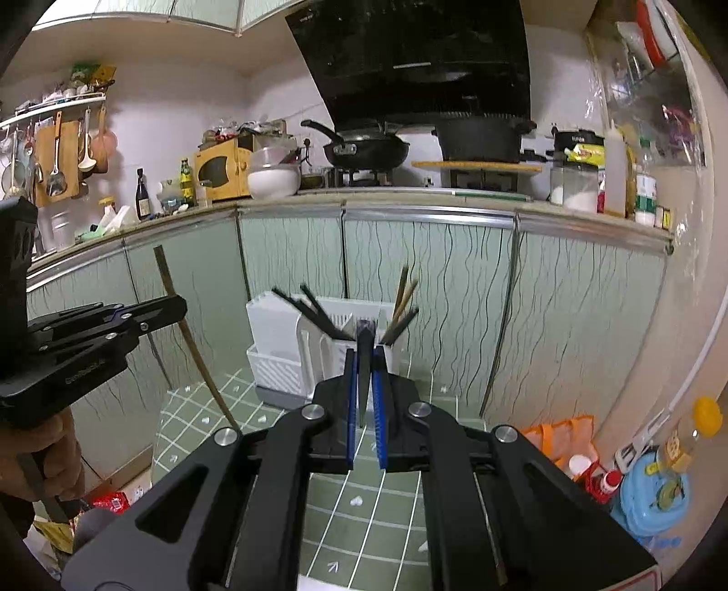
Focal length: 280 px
The picture puts the spot at (364, 272) at a depth of 76.8 centimeters.
Looking through the camera, the spot at (158, 281) is about 68.7 centimeters away.
The camera is separated from the spot at (556, 222) by 48.3 centimeters.
As the crow flies, the spot at (158, 281) to the spot at (192, 114) is 104.7 centimeters.
distance from the spot at (143, 138) to the spot at (364, 272) is roughly 126.4 centimeters
Of the two, the spot at (129, 224) and the spot at (336, 121), the one nearest the camera is the spot at (129, 224).
The segment joining the spot at (336, 121) and the spot at (129, 224) has a length of 100.0 centimeters.
In this image, the depth of the spot at (192, 114) is roughly 108.0 centimeters.
